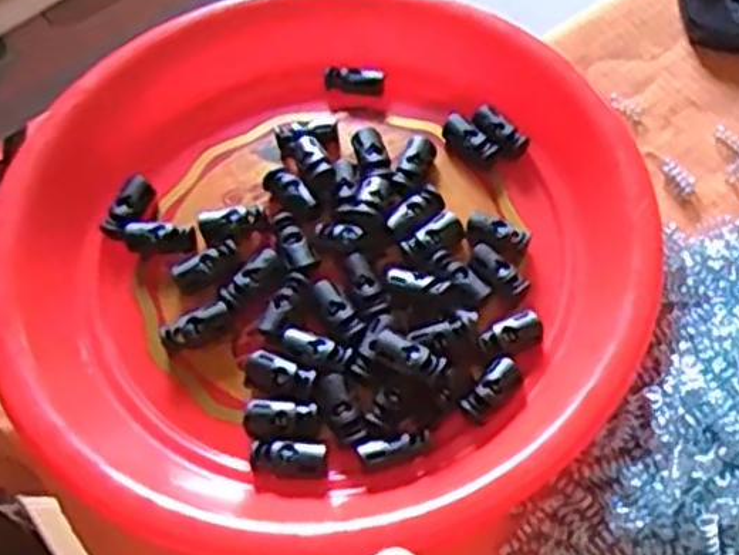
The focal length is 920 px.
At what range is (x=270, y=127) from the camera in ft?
1.398

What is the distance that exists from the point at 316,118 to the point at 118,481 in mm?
175

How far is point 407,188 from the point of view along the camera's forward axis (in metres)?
0.397

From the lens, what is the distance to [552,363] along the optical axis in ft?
1.166

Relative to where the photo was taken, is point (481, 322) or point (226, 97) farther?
point (226, 97)

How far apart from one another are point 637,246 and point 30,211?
0.238 m

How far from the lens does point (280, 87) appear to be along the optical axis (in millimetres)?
434

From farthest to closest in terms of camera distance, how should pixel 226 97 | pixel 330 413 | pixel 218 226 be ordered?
pixel 226 97
pixel 218 226
pixel 330 413

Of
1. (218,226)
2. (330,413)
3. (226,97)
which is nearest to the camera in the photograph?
(330,413)

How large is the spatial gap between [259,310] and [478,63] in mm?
151

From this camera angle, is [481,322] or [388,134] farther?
[388,134]

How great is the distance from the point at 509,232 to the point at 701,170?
3.84 inches

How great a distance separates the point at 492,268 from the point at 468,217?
27mm

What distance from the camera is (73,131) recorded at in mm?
410

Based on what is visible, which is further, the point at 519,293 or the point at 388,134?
the point at 388,134

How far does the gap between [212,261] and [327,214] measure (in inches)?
1.96

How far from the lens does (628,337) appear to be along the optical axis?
1.110 feet

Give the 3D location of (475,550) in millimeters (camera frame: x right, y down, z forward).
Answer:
(37, 94, 316)

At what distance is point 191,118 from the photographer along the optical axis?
434 millimetres

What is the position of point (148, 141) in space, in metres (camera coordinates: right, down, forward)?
(-0.095, -0.060, 0.429)

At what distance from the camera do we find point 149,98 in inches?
16.86

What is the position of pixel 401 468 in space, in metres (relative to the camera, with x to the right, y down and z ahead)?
(0.013, 0.071, 0.341)

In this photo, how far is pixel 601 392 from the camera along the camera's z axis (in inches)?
12.96
